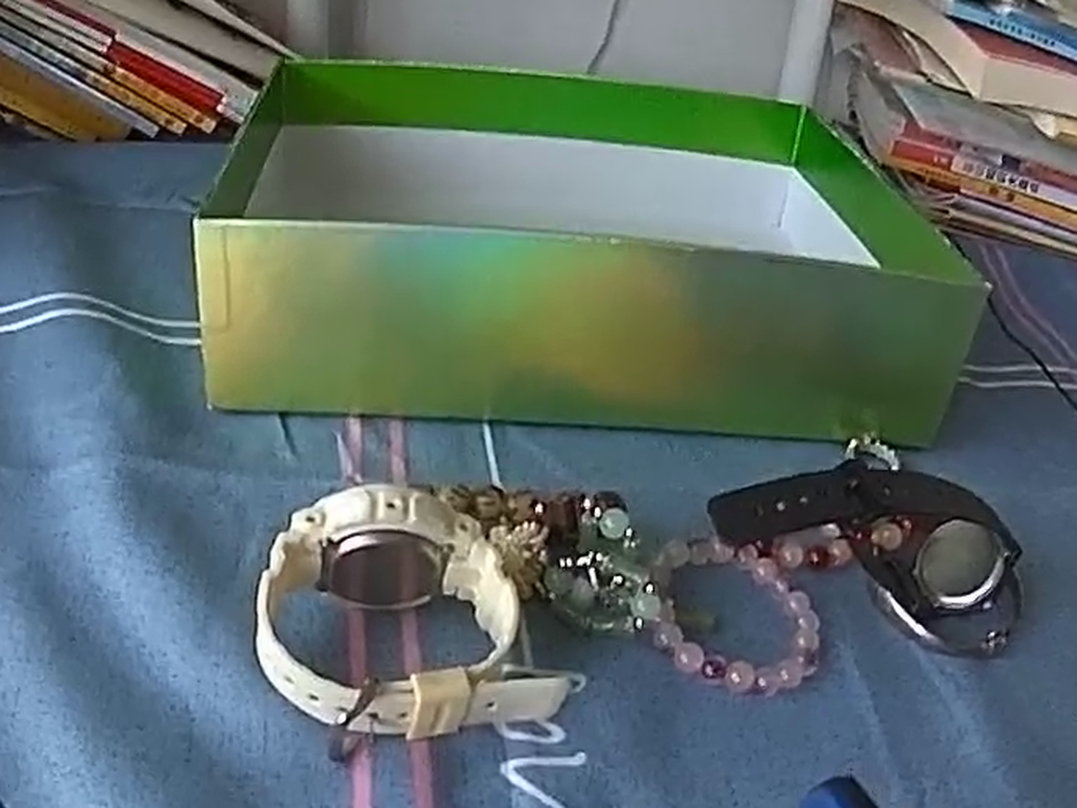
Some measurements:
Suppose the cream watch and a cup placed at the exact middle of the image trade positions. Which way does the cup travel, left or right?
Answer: left
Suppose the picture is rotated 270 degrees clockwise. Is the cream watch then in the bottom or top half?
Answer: bottom
